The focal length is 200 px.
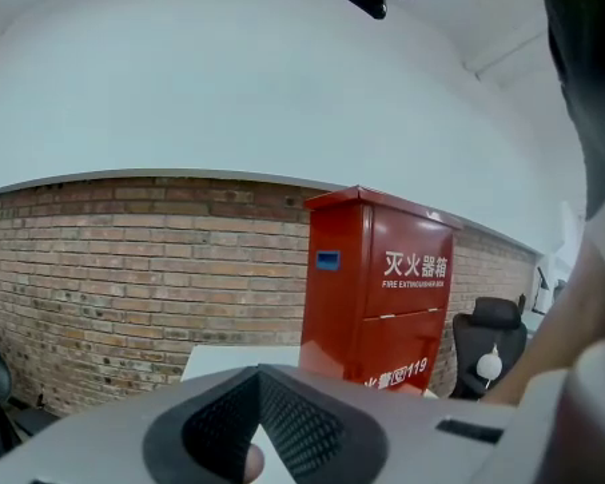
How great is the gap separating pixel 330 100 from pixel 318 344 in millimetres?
908

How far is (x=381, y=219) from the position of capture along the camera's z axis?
1.178ft

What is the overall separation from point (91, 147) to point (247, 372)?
0.947 meters

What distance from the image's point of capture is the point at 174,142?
0.590 metres

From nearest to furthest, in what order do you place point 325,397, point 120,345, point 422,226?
point 325,397
point 422,226
point 120,345

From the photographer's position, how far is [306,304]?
0.475m

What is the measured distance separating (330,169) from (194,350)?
0.889m

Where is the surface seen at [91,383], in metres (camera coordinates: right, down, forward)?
(-0.994, 0.679, 0.494)

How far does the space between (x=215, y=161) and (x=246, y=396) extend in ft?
2.345

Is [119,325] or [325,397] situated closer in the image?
[325,397]

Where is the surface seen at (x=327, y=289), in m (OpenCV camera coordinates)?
(0.053, 0.095, 0.405)

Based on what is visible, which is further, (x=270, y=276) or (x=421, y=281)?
(x=270, y=276)

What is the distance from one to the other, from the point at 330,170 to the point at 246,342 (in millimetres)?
781

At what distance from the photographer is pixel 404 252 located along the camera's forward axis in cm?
38.4

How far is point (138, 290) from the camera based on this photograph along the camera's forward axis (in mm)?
630

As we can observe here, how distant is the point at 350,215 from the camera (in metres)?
0.366

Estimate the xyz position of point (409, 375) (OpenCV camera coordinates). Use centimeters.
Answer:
(26.9, 30.2, 41.0)

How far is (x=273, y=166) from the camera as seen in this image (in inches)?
27.66

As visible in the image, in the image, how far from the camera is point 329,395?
0.072 meters

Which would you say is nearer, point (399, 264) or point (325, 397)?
point (325, 397)

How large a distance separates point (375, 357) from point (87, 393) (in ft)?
4.319

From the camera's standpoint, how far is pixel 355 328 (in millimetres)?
332

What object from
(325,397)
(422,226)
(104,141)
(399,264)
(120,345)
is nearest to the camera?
(325,397)
